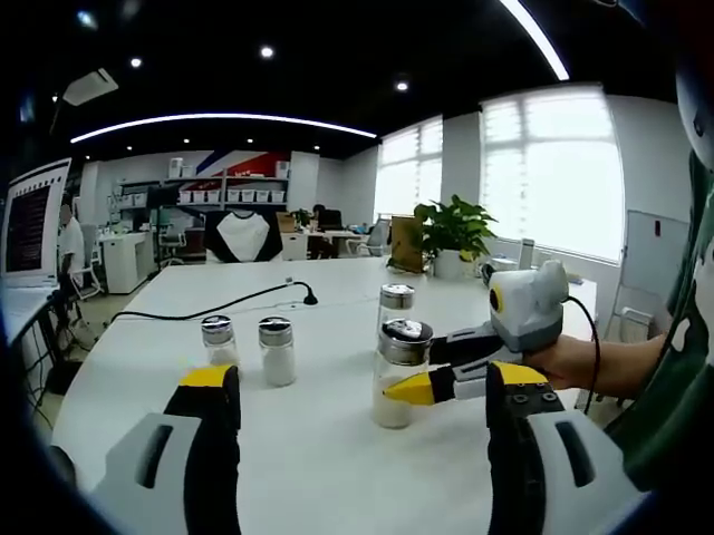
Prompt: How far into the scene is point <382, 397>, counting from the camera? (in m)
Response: Somewhere near 0.21 m.

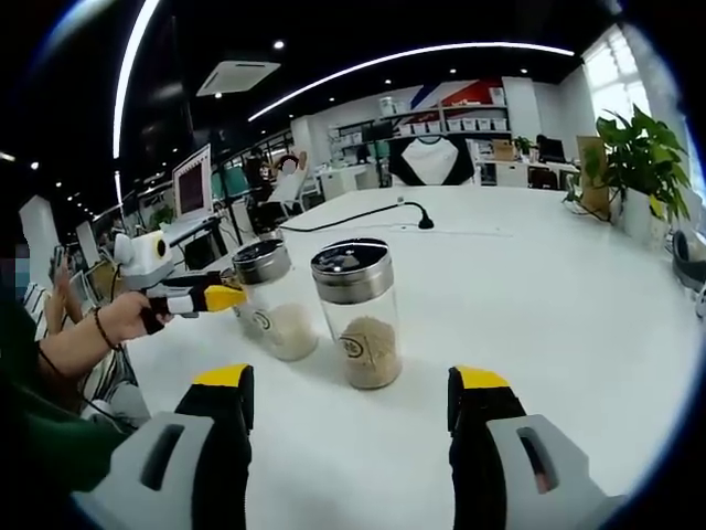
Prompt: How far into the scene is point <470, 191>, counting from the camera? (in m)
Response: Somewhere near 0.81 m.

